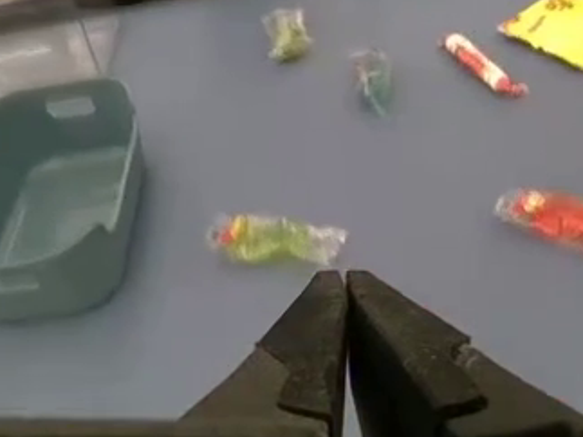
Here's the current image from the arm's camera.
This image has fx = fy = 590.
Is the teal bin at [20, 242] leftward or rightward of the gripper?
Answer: Left.
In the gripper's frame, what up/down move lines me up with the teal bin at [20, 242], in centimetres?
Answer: 9.1 cm down.
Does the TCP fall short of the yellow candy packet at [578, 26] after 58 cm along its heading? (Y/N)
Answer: N.
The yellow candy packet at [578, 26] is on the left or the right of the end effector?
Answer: Right.
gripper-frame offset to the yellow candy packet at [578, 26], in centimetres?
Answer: 19.9 cm to the right, 3.4 cm up and 35.0 cm forward.
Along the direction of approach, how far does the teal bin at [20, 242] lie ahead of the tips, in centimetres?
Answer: About 24.0 cm.
